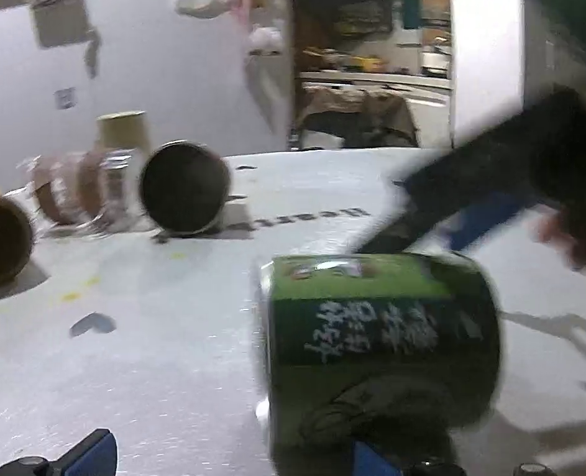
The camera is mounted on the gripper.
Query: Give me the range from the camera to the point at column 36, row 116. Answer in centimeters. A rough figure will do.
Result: 113 cm
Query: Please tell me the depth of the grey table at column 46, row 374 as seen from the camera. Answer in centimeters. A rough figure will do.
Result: 22 cm
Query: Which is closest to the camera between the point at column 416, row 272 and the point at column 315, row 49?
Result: The point at column 416, row 272
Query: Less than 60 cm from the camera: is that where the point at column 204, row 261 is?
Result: Yes
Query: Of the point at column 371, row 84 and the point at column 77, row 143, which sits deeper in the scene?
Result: The point at column 371, row 84
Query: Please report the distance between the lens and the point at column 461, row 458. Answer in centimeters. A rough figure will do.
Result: 17 cm
